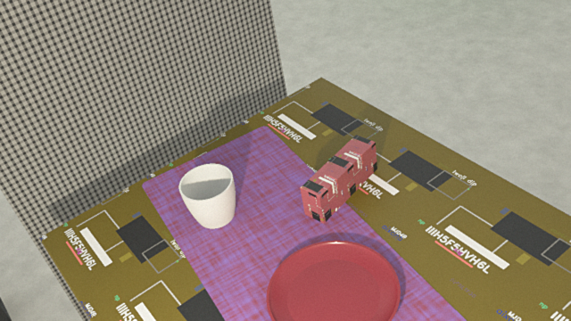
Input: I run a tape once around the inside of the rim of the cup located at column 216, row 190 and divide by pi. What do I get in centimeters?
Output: 7
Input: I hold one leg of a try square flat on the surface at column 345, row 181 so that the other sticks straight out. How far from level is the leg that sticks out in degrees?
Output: 0
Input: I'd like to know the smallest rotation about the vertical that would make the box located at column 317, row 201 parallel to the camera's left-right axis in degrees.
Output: 50
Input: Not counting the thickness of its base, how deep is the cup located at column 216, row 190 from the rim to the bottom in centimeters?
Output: 6
